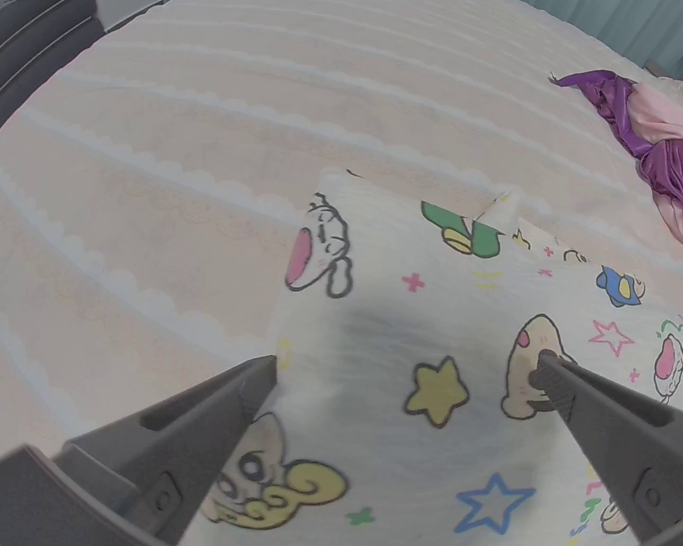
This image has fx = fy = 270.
The spot at [569, 156]: how much farther than the spot at [482, 207] in cm?
3
What is the distance between the spot at [617, 24] and the spot at [175, 338], measured point to point in cm?
191
So how far is the spot at [482, 207] from the spot at [569, 156] in cm?
15
Which of the spot at [175, 338] and the spot at [218, 242] is at the greater distance from the camera?
spot at [218, 242]
how far away is the spot at [203, 173] from the camera in this shot
[cm]
17
